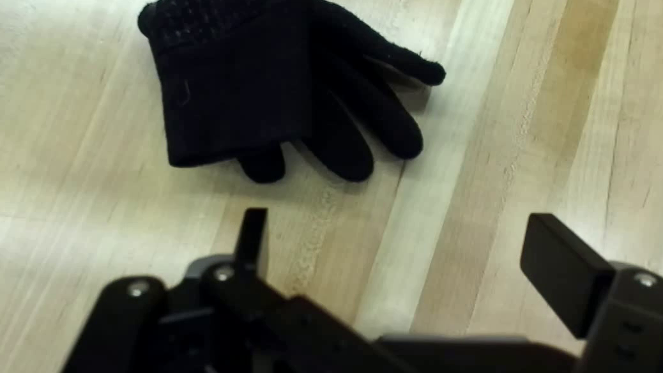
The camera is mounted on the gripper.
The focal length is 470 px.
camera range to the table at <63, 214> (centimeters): 23.2
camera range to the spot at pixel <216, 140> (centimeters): 20.2
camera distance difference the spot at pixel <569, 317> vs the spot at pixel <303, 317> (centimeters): 4.6
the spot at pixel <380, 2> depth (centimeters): 24.9
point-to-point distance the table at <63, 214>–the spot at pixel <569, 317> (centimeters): 22.5
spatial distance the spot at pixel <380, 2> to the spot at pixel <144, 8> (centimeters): 12.0
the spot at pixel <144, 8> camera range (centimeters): 22.1
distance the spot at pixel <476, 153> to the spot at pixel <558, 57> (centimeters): 6.8
